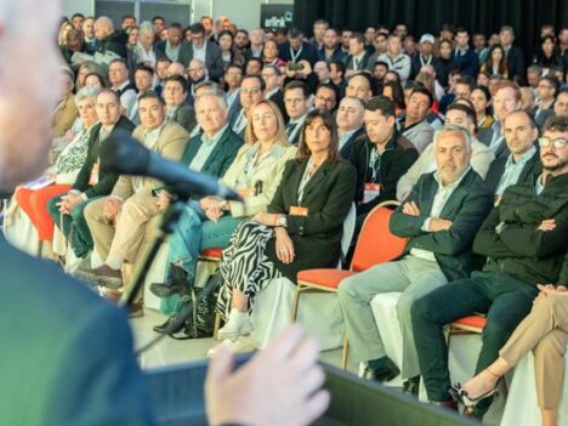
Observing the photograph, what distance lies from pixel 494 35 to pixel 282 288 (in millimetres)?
10071

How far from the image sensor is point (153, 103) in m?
6.51

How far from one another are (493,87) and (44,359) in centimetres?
834

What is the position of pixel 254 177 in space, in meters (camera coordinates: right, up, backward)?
(-0.15, 0.18, -5.63)

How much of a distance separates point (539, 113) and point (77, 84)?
143 inches

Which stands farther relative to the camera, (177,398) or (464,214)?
(464,214)

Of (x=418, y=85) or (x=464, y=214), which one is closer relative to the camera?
(x=464, y=214)

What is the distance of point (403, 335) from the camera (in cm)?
430

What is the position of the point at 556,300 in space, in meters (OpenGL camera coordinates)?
(0.92, -0.29, -3.76)

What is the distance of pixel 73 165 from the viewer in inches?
282

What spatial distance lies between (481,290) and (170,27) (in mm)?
8068

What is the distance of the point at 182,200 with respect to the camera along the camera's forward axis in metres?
1.08

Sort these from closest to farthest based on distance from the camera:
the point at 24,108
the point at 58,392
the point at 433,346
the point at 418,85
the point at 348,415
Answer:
1. the point at 58,392
2. the point at 24,108
3. the point at 348,415
4. the point at 433,346
5. the point at 418,85

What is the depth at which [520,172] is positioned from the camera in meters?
5.04

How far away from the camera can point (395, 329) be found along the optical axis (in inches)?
172

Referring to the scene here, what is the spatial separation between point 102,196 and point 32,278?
588cm

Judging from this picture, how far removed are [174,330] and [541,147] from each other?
1690 mm

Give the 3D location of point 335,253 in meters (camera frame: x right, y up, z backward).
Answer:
(0.23, -0.18, -5.03)

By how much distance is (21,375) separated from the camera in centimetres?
64

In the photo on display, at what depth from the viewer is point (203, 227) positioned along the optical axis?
5.55 meters

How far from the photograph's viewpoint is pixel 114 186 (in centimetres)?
644

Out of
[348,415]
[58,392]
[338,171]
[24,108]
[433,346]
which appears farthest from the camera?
[338,171]
